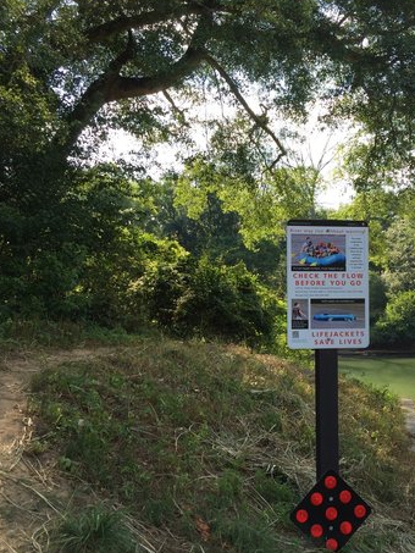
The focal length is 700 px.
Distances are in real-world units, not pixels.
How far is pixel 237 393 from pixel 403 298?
5886 centimetres

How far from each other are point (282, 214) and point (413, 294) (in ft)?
153

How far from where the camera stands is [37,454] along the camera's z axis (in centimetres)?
428

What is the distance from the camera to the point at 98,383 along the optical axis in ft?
18.0

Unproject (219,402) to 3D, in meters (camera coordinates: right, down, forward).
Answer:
(0.10, 1.11, 6.11)

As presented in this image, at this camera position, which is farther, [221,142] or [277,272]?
[277,272]

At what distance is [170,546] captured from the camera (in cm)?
386

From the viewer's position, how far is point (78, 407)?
196 inches

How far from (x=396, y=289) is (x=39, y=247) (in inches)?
2373

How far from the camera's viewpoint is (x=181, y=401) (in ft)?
18.5

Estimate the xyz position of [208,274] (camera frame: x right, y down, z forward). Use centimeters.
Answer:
(1, -4, 1228)

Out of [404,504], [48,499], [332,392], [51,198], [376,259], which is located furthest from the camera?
[376,259]

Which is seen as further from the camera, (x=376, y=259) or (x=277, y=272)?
(x=277, y=272)

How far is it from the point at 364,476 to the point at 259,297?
7.21 m

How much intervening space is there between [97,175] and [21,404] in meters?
6.81

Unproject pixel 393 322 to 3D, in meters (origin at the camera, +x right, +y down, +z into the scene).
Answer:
(16.71, 4.17, 62.26)

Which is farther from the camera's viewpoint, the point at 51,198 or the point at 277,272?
the point at 277,272

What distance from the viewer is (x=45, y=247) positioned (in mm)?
9291

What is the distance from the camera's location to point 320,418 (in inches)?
186

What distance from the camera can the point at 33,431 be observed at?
14.8 ft

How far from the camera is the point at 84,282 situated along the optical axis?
35.5 ft

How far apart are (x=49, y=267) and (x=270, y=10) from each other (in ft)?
16.8

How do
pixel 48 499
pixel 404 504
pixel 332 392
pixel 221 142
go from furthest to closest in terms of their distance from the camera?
pixel 221 142, pixel 404 504, pixel 332 392, pixel 48 499
